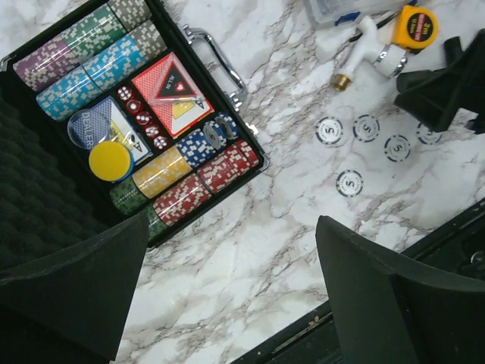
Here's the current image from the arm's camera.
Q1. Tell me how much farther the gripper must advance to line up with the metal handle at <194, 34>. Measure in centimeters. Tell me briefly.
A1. 31.9 centimeters.

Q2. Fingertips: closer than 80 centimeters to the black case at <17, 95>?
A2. yes

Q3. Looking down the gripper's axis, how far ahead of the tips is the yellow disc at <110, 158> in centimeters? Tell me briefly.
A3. Estimated 18.3 centimeters.

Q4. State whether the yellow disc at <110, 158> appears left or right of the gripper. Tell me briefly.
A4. I'm going with left.

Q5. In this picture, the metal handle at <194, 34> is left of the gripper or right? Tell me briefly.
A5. The metal handle at <194, 34>? left.

